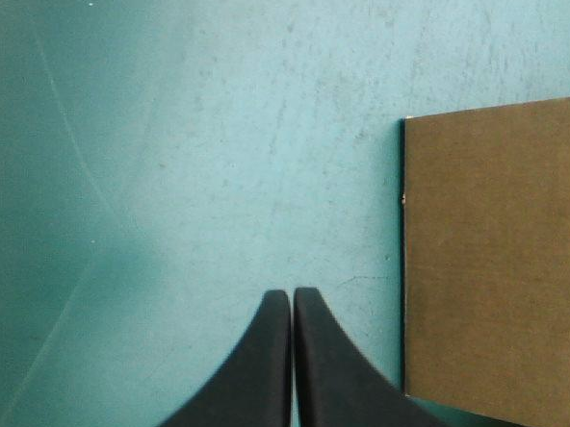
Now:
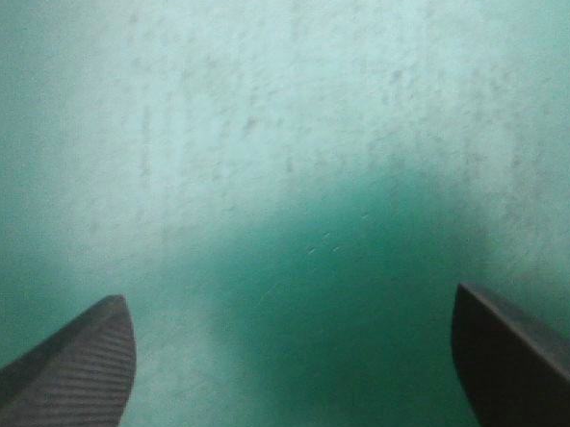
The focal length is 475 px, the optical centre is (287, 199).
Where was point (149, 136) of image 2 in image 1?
[281, 123]
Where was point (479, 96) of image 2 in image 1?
hidden
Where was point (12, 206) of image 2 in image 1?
[168, 149]
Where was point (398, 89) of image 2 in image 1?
hidden
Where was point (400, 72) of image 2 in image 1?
hidden
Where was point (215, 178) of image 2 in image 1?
[323, 172]
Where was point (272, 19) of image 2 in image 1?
[396, 55]
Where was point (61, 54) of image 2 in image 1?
[232, 41]
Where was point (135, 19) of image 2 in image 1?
[292, 29]
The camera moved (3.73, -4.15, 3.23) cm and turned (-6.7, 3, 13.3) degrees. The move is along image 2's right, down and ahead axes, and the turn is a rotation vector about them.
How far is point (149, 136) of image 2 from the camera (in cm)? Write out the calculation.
Same point in image 1: (281, 123)
Lens distortion: small
With the camera's turn undone = (281, 123) rotated by (6.7, -3, -13.3) degrees = (231, 71)
Shift in x = 231 - 149 = 82 px
Pixels from centre = 231 - 287 = -56 px
Depth = (focal length × move right - pixels from centre × move ahead) / shift = (475 × 3.73 - (-56) × 3.23) / 82 = (1771.75 - (-180.88)) / 82 = 1952.63 / 82 = 23.8 cm
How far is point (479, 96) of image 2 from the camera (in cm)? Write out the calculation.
Same point in image 1: hidden, so can't triangulate
Depth ≈ 34.9 cm
